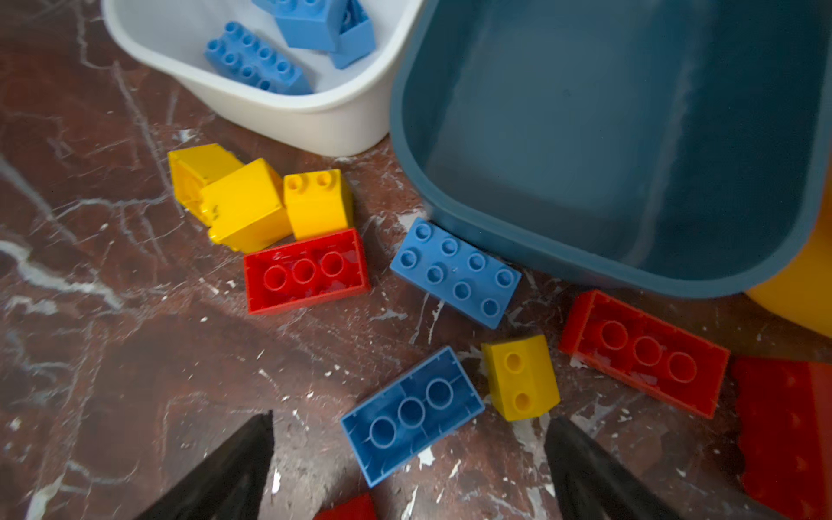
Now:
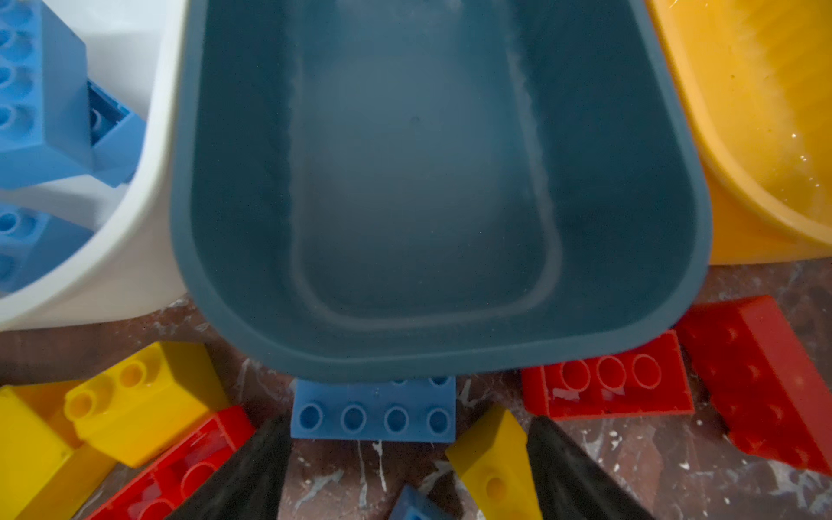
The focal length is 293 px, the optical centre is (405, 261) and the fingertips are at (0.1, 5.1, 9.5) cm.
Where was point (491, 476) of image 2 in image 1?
[513, 352]
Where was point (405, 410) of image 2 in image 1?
[470, 288]
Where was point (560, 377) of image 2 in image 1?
[599, 332]
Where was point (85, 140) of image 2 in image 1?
[337, 29]
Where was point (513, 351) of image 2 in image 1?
[581, 254]
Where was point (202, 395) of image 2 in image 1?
[348, 217]
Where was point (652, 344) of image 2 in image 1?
[699, 348]
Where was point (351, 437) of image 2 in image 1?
[427, 286]
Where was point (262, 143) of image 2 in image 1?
[445, 67]
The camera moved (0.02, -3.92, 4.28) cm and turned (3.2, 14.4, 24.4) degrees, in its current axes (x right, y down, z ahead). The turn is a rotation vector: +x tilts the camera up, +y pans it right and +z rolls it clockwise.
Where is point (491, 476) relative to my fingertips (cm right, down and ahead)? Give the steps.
Same point in image 1: (513, 352)
Lens distortion: small
With the camera's turn undone = (513, 352) rotated by (-3.2, -14.4, -24.4) degrees = (467, 327)
Disparity in y = 327 − 476 = -149 px
Pixels from centre = 327 − 261 = 66 px
Depth = (focal length × move down − pixels from centre × move ahead) / disparity = (293 × (-3.92) − 66 × 4.28) / (-149) = (-1148.56 − 282.48) / (-149) = -1431.04 / (-149) = 9.6 cm
Right of the camera ≈ 2.8 cm
Down from the camera ≈ 6.6 cm
Offset = (right, down, depth) − fingertips = (2.8, 6.6, 9.6) − (0.1, 5.1, 9.5) = (2.7, 1.5, 0.1) cm
Between the fingers? maybe
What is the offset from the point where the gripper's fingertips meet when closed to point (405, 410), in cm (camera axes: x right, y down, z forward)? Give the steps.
Same point in image 1: (470, 288)
Lens distortion: small
With the camera's turn undone = (470, 288) rotated by (-3.2, -14.4, -24.4) degrees = (406, 290)
Disparity in y = 290 − 410 = -120 px
Pixels from centre = 290 − 261 = 29 px
Depth = (focal length × move down − pixels from centre × move ahead) / disparity = (293 × (-3.92) − 29 × 4.28) / (-120) = (-1148.56 − 124.12) / (-120) = -1272.68 / (-120) = 10.6 cm
Right of the camera ≈ 0.0 cm
Down from the camera ≈ 5.0 cm
Offset = (right, down, depth) − fingertips = (0.0, 5.0, 10.6) − (0.1, 5.1, 9.5) = (-0.1, -0.1, 1.1) cm
Between the fingers? maybe
